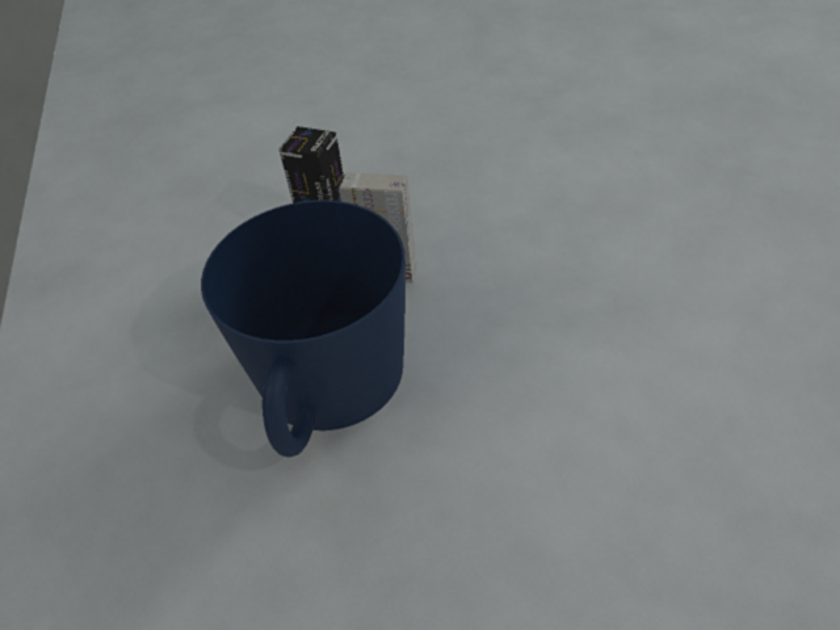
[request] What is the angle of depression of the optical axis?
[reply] 47 degrees.
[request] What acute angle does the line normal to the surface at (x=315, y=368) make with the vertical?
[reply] 85 degrees.
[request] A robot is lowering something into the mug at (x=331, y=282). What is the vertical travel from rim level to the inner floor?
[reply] 7.8 centimeters.
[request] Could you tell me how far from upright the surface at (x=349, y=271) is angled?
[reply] 6 degrees.
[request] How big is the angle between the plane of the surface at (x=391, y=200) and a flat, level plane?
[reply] 90 degrees.
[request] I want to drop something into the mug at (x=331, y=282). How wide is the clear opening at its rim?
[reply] 9.3 centimeters.
